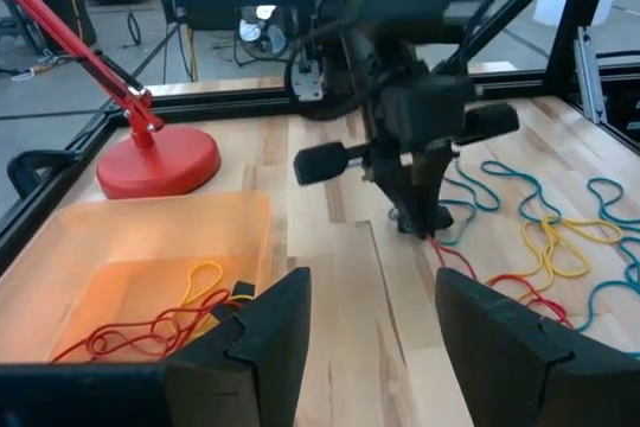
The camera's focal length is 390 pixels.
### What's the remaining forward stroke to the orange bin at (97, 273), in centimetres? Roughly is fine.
22

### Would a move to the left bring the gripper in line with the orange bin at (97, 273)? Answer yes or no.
Yes.

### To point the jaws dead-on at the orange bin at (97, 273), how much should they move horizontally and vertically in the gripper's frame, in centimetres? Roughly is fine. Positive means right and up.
-24, -12

